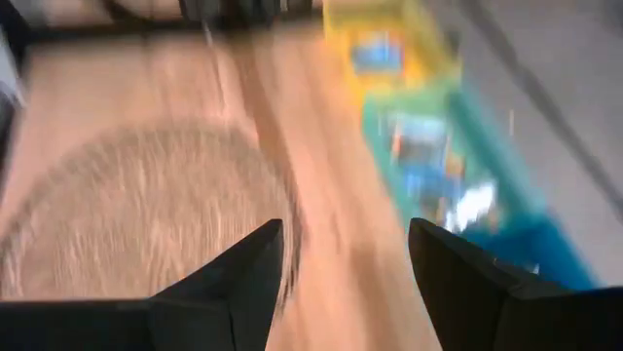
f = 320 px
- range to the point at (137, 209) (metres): 0.438
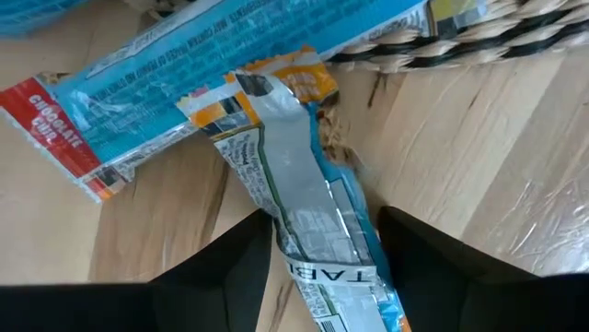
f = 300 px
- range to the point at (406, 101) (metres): 0.100
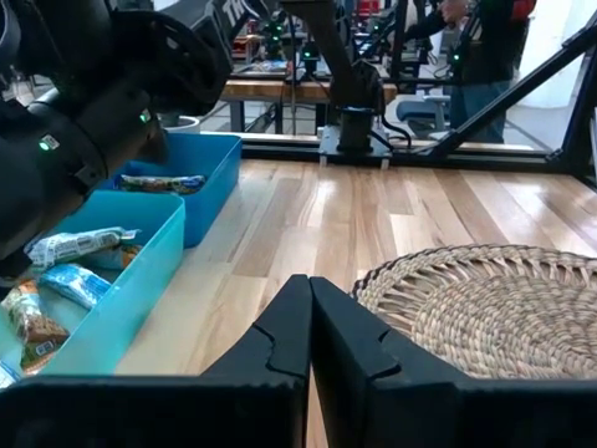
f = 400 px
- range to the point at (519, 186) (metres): 0.659
